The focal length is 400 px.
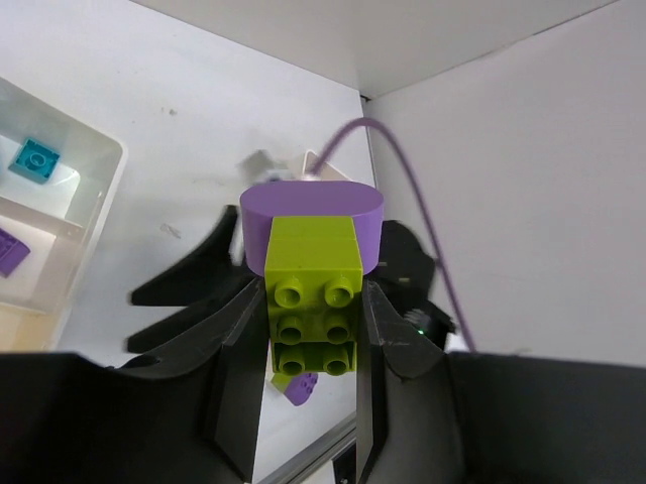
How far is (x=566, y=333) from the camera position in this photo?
796 mm

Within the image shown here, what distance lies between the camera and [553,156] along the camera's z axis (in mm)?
792

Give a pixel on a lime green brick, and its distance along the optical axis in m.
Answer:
(314,264), 0.128 m

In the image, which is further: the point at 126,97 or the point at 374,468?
the point at 126,97

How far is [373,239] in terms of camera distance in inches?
6.85

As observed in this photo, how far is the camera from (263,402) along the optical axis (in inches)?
24.16

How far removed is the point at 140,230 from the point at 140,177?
68 millimetres

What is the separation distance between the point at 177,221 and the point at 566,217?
72.9 cm

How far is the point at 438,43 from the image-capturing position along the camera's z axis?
77.8 centimetres

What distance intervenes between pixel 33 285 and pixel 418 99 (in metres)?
0.865

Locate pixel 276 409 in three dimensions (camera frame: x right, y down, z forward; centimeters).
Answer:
(-7.5, 26.2, 63.0)

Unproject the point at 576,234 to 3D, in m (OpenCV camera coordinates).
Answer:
(0.501, -0.022, 0.776)

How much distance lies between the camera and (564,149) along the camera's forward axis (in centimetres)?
77.9

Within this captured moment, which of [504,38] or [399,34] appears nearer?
[399,34]

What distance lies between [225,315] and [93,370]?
0.212ft

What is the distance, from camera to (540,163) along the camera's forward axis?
0.807 metres

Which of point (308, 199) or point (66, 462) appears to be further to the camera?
point (308, 199)

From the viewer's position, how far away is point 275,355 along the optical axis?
0.140 metres
